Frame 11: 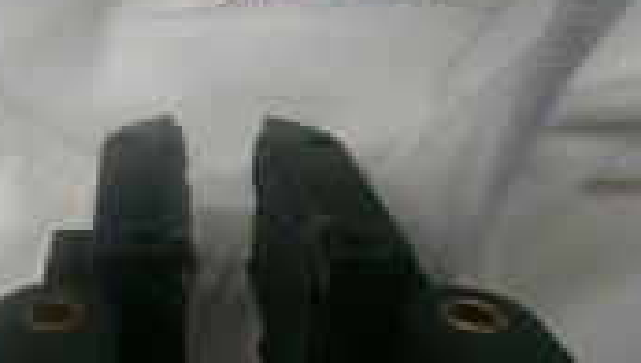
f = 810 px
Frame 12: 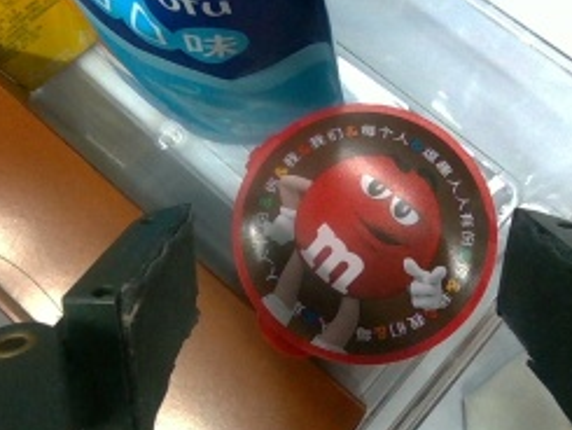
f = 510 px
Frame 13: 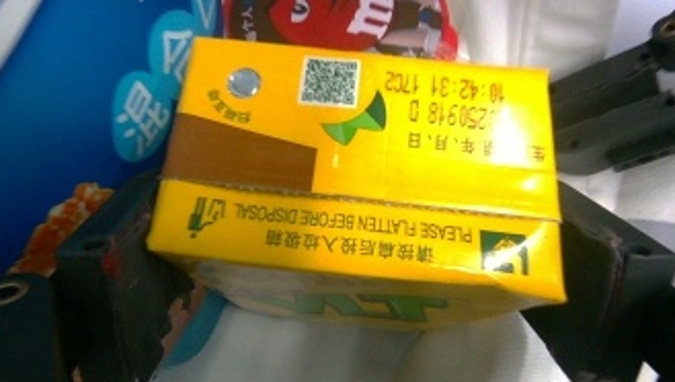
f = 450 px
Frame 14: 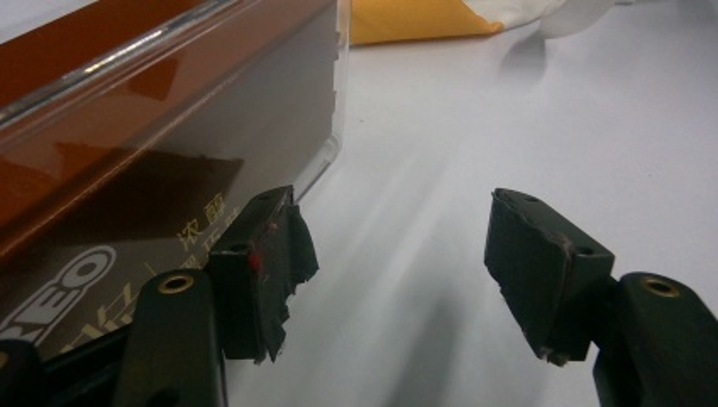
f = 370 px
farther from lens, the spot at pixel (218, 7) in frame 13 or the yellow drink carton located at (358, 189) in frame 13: The spot at pixel (218, 7) in frame 13
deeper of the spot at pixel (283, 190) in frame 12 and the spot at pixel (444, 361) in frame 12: The spot at pixel (444, 361) in frame 12
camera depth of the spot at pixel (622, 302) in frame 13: 7.2 cm
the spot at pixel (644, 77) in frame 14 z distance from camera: 20.4 cm
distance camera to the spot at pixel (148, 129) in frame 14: 6.6 cm
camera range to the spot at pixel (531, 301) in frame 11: 10.2 cm
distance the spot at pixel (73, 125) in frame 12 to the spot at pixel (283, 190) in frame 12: 15.6 cm
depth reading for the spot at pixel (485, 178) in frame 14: 15.1 cm
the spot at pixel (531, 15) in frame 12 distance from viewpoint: 21.5 cm
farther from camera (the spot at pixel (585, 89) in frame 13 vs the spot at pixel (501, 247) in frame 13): The spot at pixel (585, 89) in frame 13
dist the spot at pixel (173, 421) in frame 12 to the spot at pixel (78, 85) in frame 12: 15.5 cm
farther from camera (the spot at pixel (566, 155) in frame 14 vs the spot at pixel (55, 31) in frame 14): The spot at pixel (566, 155) in frame 14
